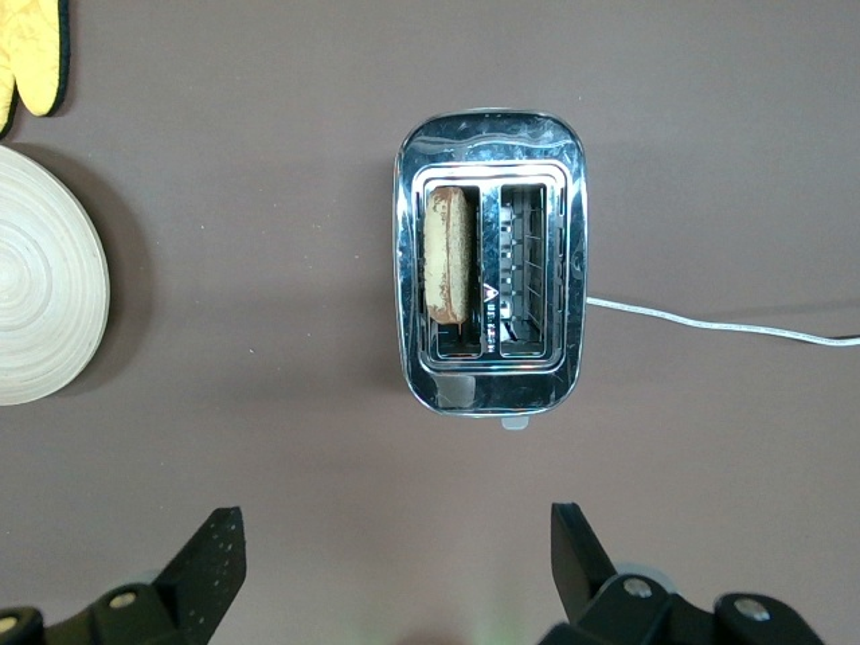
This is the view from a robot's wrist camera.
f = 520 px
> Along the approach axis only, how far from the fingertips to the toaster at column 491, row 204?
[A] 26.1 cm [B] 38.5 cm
[A] 26.1 cm
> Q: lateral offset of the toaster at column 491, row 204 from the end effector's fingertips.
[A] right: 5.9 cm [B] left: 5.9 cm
[A] right: 5.9 cm
